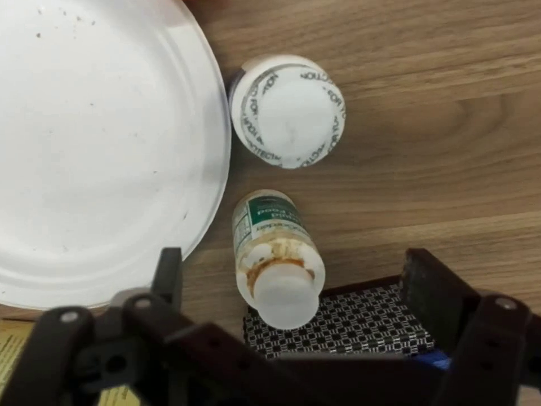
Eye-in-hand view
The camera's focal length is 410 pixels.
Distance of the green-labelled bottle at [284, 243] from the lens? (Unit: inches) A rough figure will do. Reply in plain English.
Looking through the camera, the green-labelled bottle at [284, 243] is about 7 inches away.
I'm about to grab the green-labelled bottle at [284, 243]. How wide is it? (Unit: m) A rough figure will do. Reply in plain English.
Measured across, the green-labelled bottle at [284, 243] comes to 0.04 meters.
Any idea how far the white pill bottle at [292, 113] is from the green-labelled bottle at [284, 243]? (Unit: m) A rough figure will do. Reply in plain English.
In the real scene, the white pill bottle at [292, 113] and the green-labelled bottle at [284, 243] are separated by 0.06 meters, point to point.
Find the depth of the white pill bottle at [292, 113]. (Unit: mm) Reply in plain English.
From where the picture was taken, the white pill bottle at [292, 113] is about 158 millimeters away.
